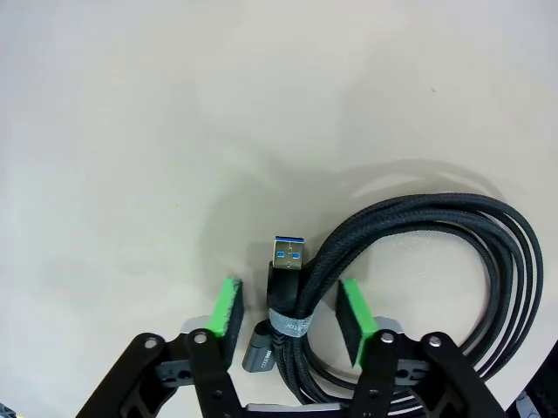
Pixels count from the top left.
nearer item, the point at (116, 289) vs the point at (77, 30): point at (77, 30)
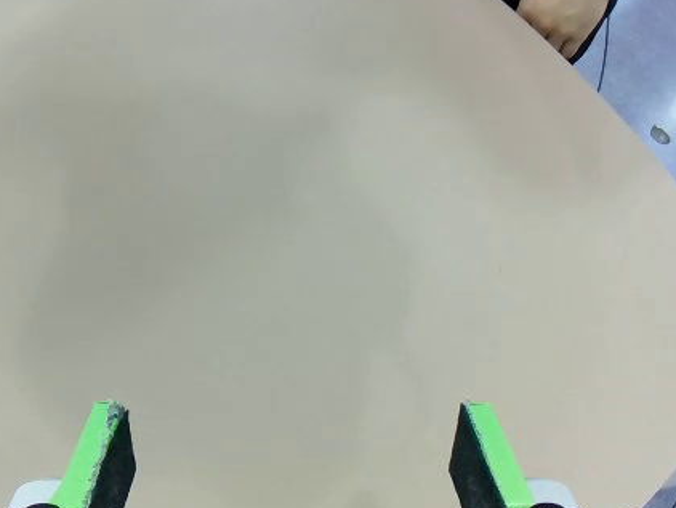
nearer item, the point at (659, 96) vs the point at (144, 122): point at (144, 122)
